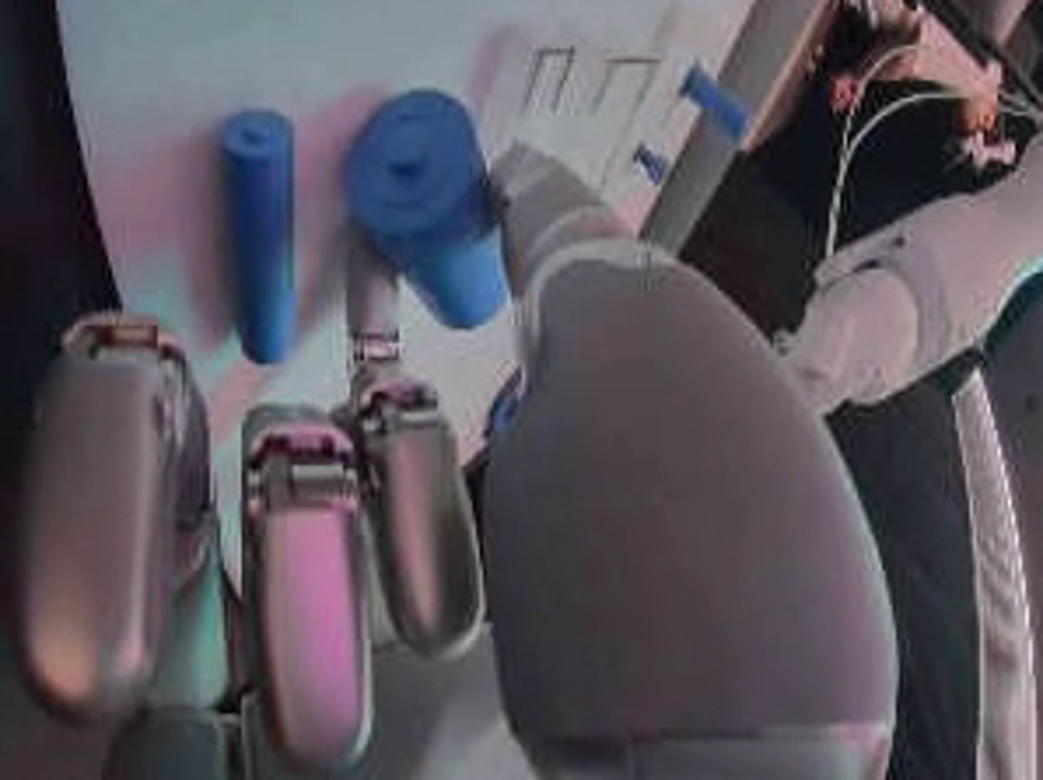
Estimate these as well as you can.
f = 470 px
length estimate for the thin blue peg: 4.8 cm
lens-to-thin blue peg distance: 8.5 cm
